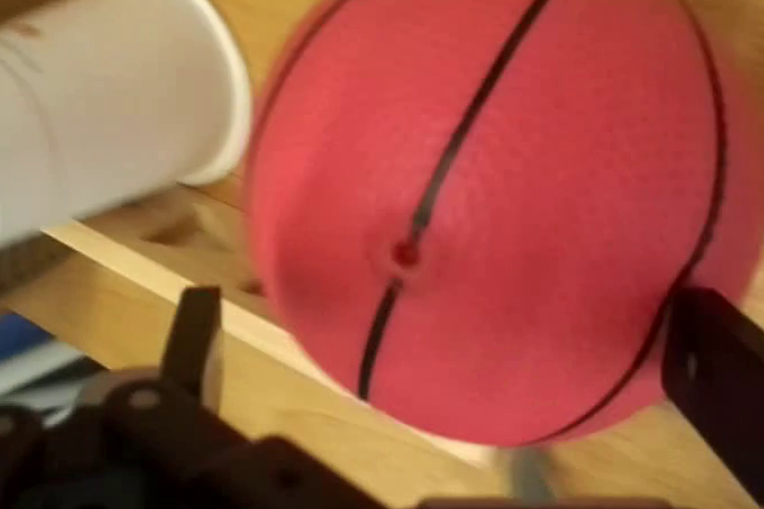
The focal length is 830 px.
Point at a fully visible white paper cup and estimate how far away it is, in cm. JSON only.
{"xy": [81, 107], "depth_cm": 27.1}
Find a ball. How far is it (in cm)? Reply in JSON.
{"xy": [509, 166], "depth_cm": 14.5}
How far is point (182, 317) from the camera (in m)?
0.141
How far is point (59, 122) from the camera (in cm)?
26.5
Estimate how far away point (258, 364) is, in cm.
37.7
